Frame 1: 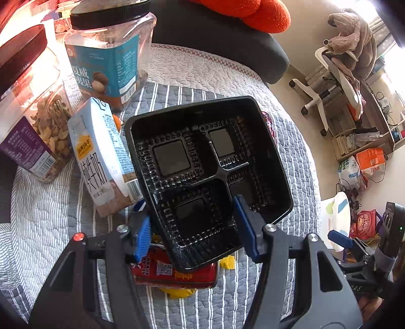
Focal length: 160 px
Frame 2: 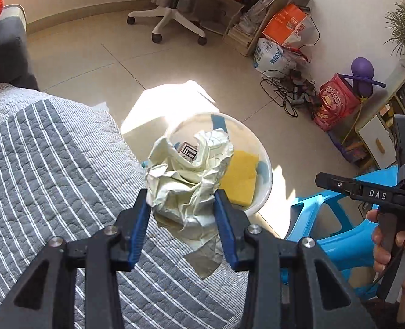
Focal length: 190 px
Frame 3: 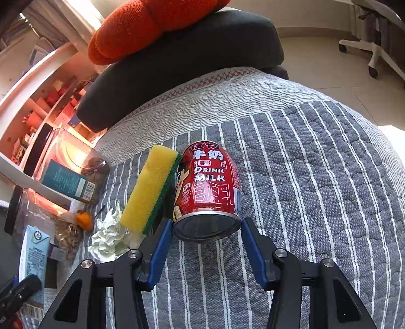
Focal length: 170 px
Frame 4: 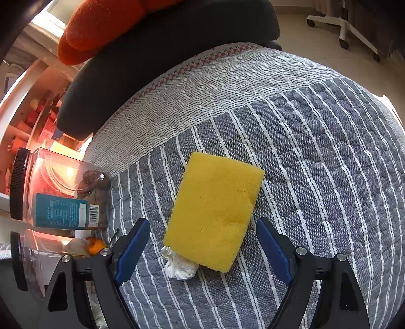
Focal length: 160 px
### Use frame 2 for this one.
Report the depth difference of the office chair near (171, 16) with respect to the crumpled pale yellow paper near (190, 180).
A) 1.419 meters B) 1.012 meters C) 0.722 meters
C

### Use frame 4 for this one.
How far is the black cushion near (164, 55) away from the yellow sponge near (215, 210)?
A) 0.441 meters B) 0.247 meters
B

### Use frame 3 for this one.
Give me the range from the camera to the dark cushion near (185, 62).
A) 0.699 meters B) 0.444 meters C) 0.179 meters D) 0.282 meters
D

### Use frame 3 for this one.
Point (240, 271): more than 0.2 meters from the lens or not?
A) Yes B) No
B

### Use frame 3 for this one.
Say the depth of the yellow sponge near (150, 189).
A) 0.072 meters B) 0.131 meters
B

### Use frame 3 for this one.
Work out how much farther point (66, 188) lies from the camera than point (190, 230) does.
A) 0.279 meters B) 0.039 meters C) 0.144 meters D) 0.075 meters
D

